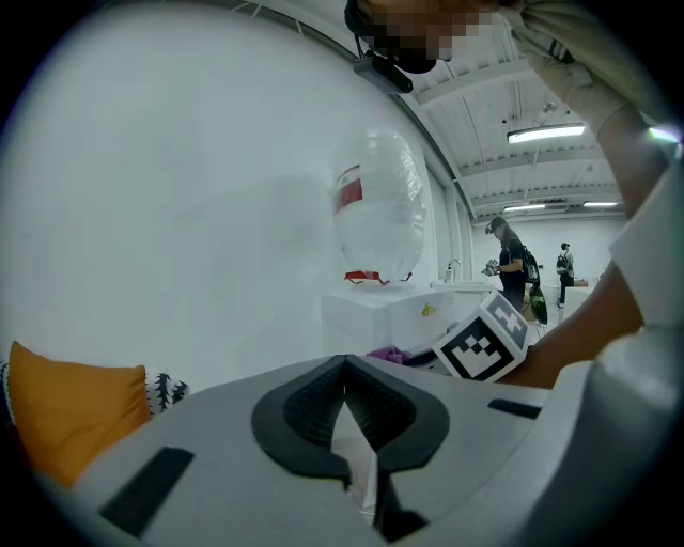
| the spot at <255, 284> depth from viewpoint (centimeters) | 44.4 |
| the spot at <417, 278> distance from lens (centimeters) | 120.3 |
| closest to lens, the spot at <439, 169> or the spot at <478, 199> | spot at <439, 169> |
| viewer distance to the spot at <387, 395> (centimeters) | 6.2 |
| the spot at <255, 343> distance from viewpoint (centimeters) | 43.7 |
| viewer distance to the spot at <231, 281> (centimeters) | 39.8 |
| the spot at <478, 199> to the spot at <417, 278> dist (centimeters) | 439.0 |
